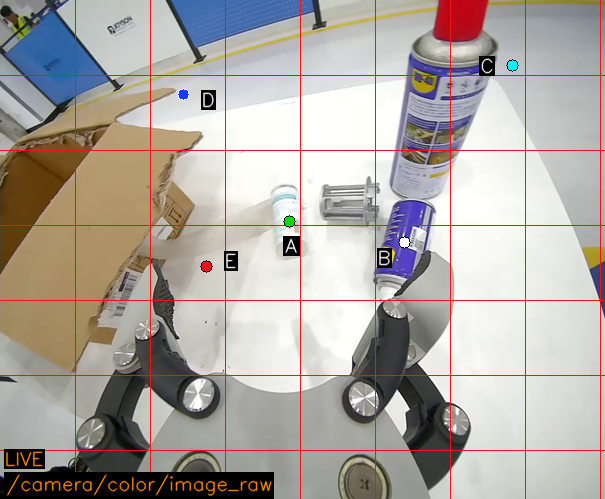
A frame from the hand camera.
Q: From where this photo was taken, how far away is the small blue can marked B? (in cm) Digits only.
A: 21.4
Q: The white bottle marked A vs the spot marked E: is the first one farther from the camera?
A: No
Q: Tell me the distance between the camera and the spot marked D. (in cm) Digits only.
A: 223.6
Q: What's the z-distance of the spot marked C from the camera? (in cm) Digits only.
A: 120.6
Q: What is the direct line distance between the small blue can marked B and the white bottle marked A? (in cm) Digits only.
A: 13.1
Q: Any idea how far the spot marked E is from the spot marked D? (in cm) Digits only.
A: 262.1
